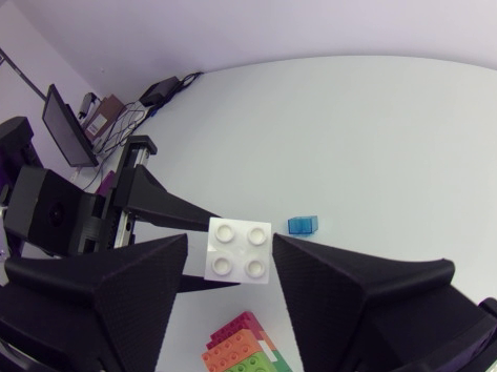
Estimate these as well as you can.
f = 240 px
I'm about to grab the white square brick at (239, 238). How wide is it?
3.1 cm.
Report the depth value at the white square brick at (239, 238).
11.5 cm.
